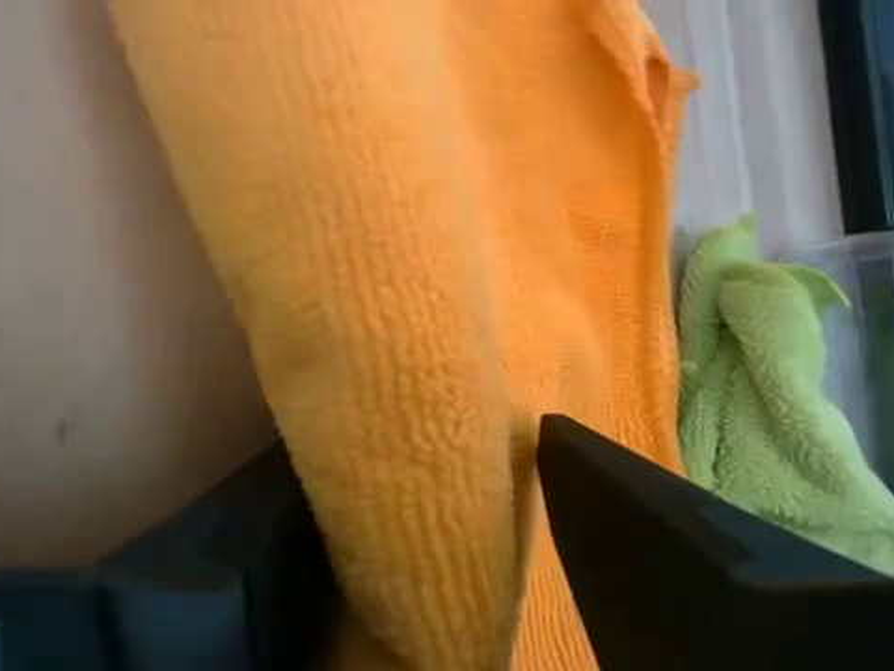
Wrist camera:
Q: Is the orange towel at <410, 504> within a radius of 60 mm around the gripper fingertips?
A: yep
